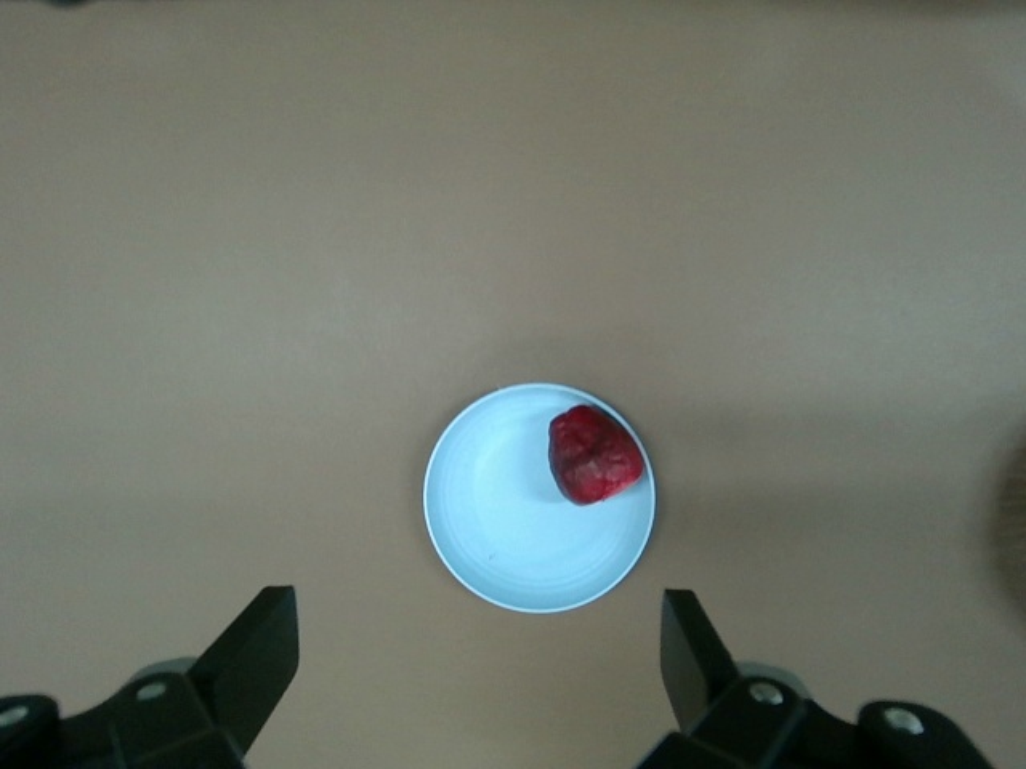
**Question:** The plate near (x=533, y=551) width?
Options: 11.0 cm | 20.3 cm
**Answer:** 20.3 cm

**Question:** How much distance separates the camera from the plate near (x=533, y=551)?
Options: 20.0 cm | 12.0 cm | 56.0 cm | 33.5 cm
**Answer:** 56.0 cm

